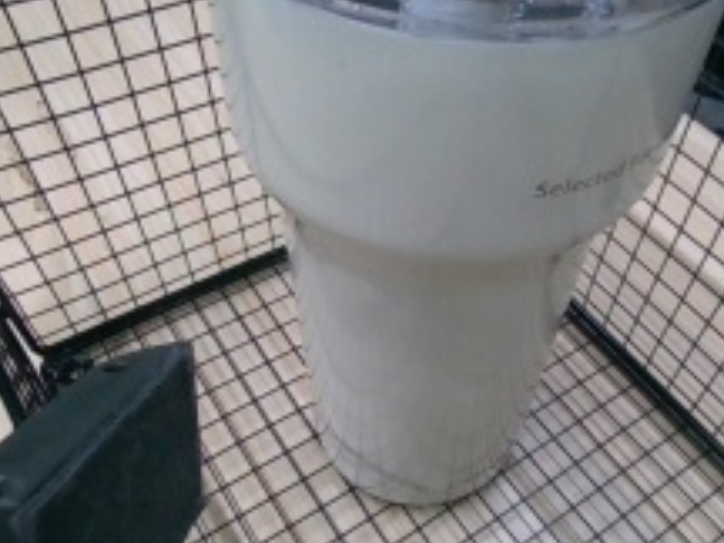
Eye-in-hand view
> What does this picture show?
A pale tumbler with a clear lid stands in a black wire mesh basket, with a dark gripper finger at the lower left.
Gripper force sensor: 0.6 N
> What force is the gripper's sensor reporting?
The sensor is reporting 0.6 N.
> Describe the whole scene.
An off-white cup with a wide upper part and a tapered base stands inside a basket made of black wire grid. A light, wood-like surface shows through the mesh. A dark, angular piece, likely part of the gripper, juts in from the lower left.
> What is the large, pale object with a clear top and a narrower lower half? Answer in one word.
Tumbler
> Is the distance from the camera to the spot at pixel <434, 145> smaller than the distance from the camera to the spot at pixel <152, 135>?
yes
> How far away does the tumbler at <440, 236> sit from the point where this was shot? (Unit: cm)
13.4 centimeters
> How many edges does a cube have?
Twelve edges
